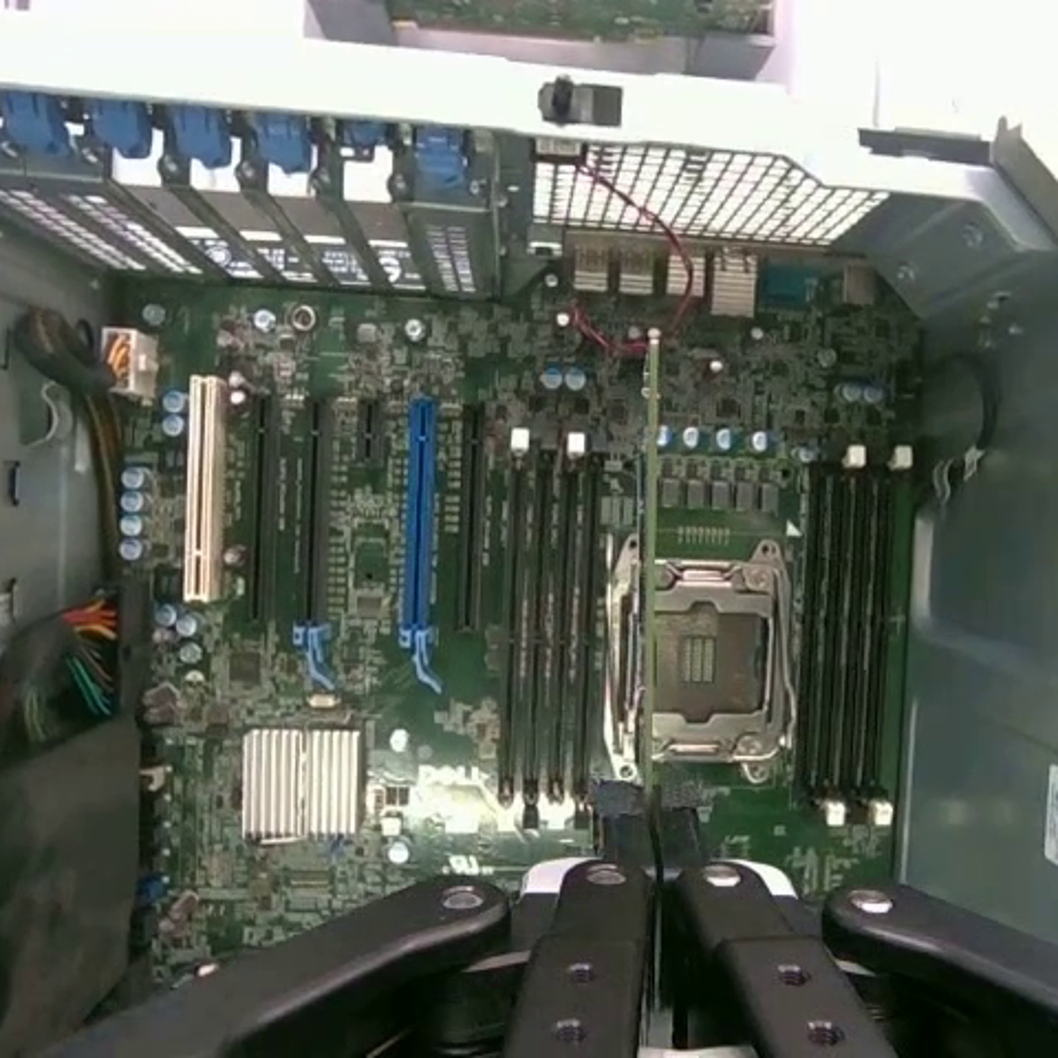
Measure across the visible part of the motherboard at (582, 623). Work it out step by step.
Real span ≈ 30.5 cm
Edge pixels: (153, 630), (902, 618)
Span in pixels = √((902 − 153)² + (630 − 618)²) = 749 px
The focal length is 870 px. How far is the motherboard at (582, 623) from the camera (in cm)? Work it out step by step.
Distance = focal length × real span / span in pixels = 870 × 30.5 / 749 = 35.4 cm
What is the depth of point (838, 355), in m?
0.367
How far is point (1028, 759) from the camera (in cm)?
28.6
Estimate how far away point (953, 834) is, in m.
0.332
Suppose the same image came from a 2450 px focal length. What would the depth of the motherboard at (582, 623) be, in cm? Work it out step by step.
Distance = focal length × real span / span in pixels = 2450 × 30.5 / 749 = 99.8 cm
